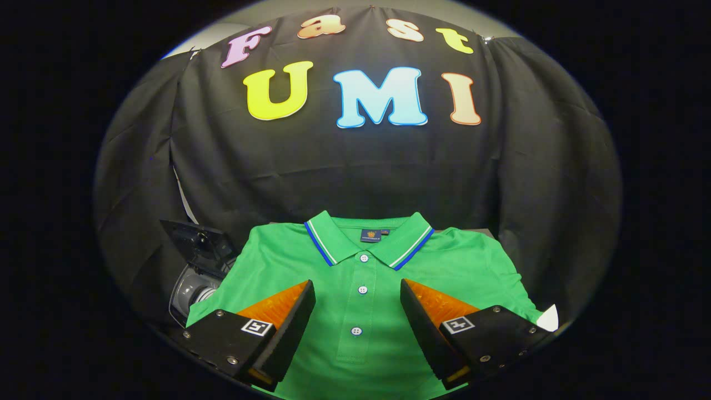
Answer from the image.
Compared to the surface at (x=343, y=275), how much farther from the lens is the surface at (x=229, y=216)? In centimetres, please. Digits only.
57.5
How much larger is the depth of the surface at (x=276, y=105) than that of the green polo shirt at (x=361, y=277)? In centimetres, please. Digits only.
41.9
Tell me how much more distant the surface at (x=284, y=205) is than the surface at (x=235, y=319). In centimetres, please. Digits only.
72.9
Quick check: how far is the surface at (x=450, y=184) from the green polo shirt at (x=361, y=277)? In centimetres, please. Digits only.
72.0
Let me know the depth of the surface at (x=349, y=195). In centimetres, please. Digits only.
78.9
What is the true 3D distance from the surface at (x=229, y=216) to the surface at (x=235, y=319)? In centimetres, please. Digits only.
91.8
